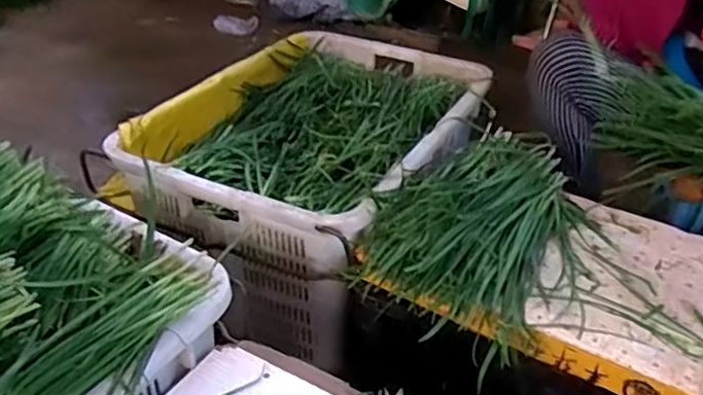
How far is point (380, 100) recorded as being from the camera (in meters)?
1.262

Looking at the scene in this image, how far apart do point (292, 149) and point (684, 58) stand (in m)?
0.701

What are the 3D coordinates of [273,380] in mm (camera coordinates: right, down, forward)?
(-87, 204, 727)

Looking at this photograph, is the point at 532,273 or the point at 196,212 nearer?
the point at 532,273

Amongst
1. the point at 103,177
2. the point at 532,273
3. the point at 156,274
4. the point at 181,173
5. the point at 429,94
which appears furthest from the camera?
the point at 103,177

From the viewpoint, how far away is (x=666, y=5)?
1095 mm

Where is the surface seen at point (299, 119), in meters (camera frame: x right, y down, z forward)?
(-0.100, -0.149, 1.252)

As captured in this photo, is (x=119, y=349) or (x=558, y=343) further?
(x=558, y=343)

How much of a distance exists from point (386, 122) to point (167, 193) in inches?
16.20

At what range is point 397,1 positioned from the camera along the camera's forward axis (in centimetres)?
226.9

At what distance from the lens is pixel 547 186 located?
0.947m

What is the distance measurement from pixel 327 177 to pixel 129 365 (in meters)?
0.498

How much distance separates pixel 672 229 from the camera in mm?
933

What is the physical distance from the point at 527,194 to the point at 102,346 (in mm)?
589

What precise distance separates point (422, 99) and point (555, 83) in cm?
24.2

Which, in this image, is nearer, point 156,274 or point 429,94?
point 156,274

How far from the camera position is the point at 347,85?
132.4cm

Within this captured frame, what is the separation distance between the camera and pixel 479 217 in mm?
876

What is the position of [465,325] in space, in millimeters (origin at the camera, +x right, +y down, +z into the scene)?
(139, 155, 786)

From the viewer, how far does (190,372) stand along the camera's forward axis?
2.390ft

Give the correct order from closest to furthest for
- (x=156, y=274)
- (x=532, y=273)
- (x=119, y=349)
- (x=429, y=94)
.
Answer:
1. (x=119, y=349)
2. (x=156, y=274)
3. (x=532, y=273)
4. (x=429, y=94)

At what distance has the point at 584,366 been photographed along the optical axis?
0.751 metres

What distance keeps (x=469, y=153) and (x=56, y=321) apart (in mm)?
620
